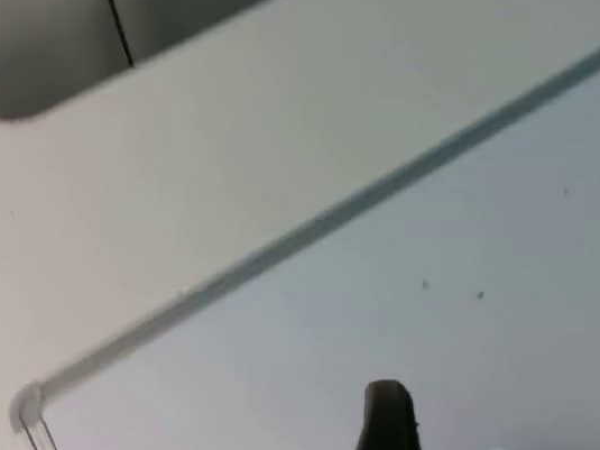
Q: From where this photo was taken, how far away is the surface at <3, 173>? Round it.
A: 53 cm
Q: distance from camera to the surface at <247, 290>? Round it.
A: 48 cm
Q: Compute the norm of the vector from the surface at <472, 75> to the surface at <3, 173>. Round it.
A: 38 cm
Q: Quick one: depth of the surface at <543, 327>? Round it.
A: 46 cm
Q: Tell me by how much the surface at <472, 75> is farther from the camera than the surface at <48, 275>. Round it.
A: 8 cm
